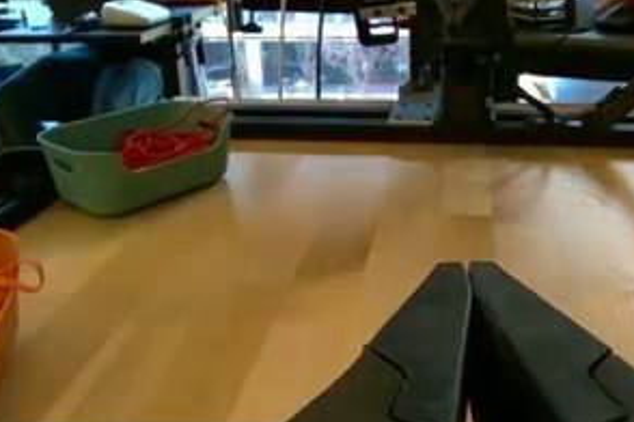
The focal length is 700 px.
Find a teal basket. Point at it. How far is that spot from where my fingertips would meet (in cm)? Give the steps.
Where the fingertips would meet: pixel (470, 292), depth ≈ 11.0 cm
Teal basket: pixel (108, 192), depth ≈ 55.1 cm
Ahead = object depth - fingertip depth = 55.1 - 11.0 = 44.1 cm
Right of the fingertips ≈ -24.4 cm
Down from the fingertips ≈ -0.2 cm
Straight-line distance = √(ahead² + right² + down²) = √(44.1² + (-24.4)² + (-0.2)²) = 50.4 cm
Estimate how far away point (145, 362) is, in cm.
38.4
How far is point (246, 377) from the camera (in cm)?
37.2
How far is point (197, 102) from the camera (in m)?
0.682
